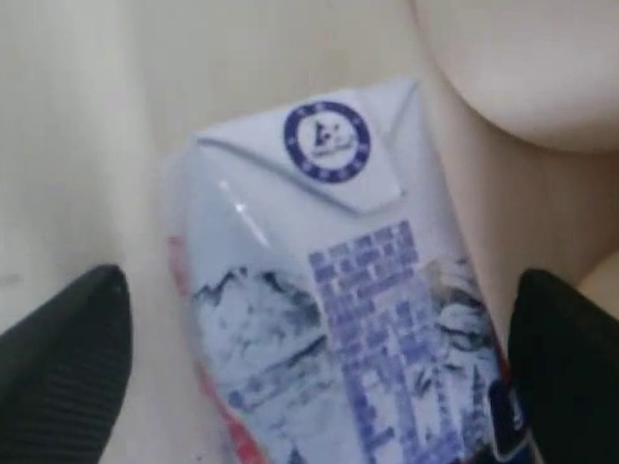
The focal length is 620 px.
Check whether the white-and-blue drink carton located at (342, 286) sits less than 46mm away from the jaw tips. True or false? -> True
